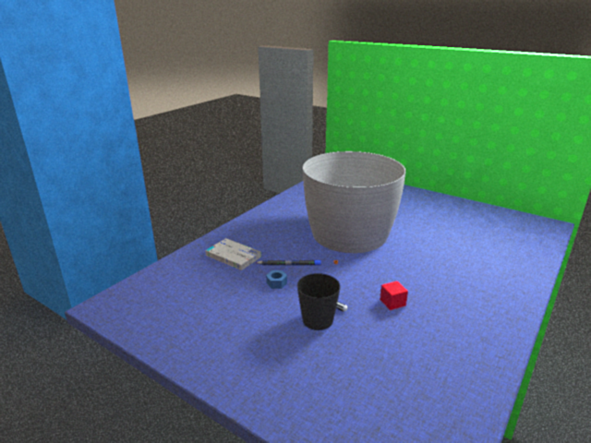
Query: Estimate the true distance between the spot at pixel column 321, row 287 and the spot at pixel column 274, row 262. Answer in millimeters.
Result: 188 millimetres
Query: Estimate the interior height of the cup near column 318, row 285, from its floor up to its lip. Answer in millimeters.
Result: 75 millimetres
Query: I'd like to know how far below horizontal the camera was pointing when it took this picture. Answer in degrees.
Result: 27 deg
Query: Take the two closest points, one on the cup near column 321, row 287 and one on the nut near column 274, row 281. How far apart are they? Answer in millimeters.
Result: 91 millimetres
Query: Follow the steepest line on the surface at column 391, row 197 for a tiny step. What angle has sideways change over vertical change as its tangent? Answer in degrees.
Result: 4 deg
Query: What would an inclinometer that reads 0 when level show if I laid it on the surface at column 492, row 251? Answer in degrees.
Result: 0 deg
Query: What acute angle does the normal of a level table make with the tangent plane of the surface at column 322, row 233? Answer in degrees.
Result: 14 deg
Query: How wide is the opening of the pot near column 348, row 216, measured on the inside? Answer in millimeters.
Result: 238 millimetres
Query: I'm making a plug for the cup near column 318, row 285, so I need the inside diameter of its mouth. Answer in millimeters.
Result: 76 millimetres
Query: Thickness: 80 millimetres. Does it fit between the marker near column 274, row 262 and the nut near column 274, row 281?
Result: no
